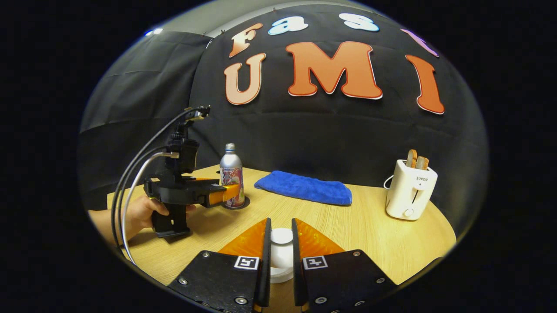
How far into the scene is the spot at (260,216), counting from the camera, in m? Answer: 0.327 m
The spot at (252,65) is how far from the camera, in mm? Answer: 543 mm
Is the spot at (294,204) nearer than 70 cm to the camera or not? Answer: Yes
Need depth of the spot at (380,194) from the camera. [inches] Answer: 16.1 in
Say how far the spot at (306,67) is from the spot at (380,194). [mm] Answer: 632 mm
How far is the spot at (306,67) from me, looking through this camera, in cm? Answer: 43.0 cm
